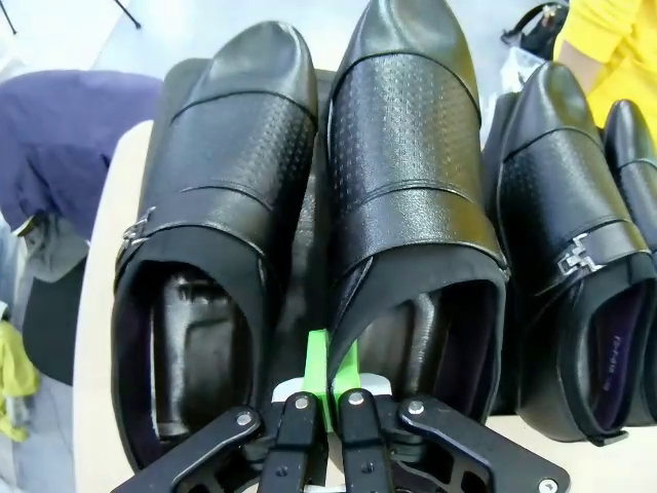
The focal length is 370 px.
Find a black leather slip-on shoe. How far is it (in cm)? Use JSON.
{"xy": [418, 264], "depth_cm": 11.1}
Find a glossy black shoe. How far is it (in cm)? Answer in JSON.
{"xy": [582, 271], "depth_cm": 17.2}
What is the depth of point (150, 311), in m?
0.175
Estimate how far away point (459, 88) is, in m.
0.150
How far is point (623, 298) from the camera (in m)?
0.190
